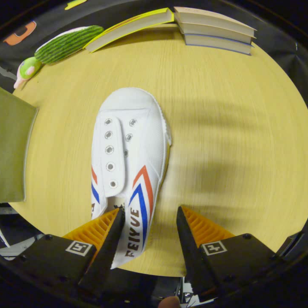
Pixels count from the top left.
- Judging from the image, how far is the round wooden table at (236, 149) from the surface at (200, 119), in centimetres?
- 6.6 centimetres.
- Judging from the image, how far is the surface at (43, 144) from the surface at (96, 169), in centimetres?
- 17.5 centimetres.
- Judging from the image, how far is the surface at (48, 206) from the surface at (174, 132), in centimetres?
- 25.5 centimetres.
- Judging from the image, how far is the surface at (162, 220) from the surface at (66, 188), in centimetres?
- 15.0 centimetres.
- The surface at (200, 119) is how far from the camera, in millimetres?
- 171 millimetres.
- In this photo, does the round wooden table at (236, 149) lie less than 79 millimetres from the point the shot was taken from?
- No.
